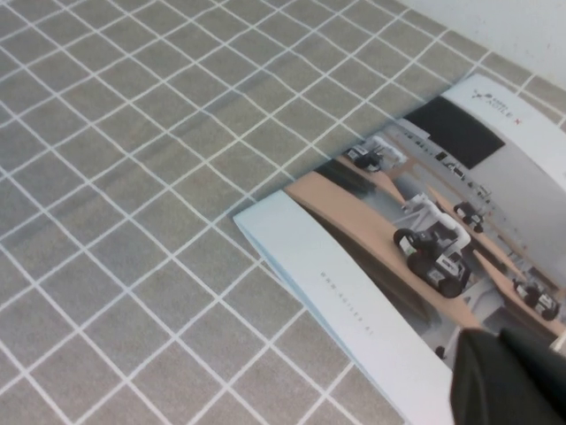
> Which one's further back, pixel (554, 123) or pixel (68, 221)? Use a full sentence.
Of pixel (554, 123) and pixel (68, 221), the more remote from the camera is pixel (554, 123).
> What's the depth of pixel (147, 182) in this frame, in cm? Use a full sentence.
From the viewpoint of this photo, pixel (147, 182) is 40.4 centimeters away.
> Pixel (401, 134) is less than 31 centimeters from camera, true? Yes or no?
no
